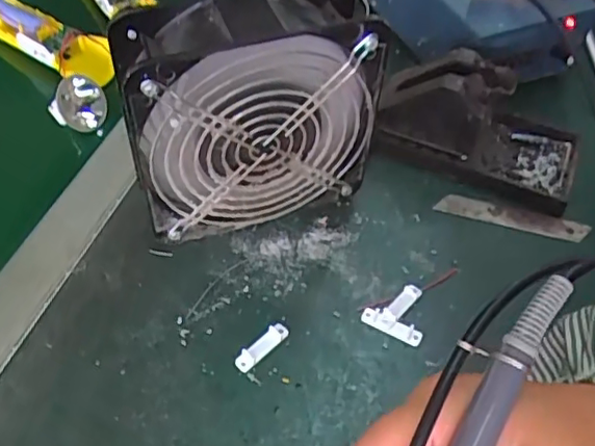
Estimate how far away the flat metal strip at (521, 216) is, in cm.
43.3
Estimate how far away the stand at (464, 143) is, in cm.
45.0
